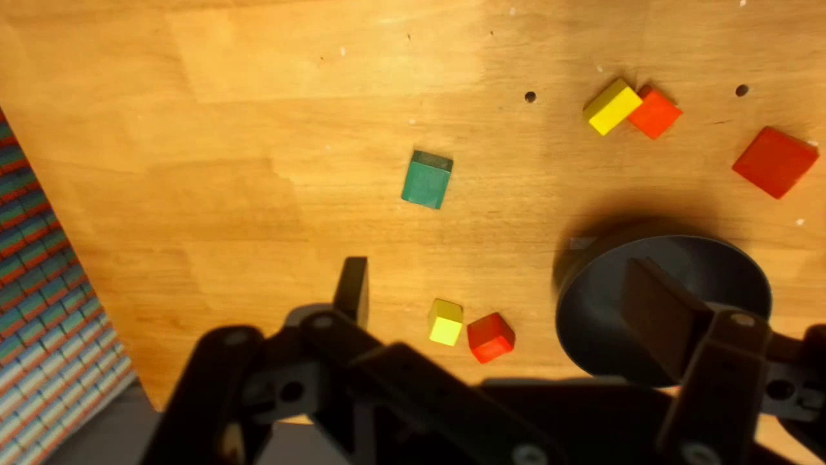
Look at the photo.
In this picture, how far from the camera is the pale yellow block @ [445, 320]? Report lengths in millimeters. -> It's 493 millimeters away.
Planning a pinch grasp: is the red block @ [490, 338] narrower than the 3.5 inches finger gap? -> Yep
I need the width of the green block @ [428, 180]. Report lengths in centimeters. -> Looks like 3.7 centimeters.
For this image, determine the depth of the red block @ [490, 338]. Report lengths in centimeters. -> I'd say 49.4 centimeters.
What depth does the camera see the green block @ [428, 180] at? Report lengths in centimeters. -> About 41.4 centimeters from the camera.
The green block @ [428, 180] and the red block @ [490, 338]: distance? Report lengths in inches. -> Close to 7.4 inches.
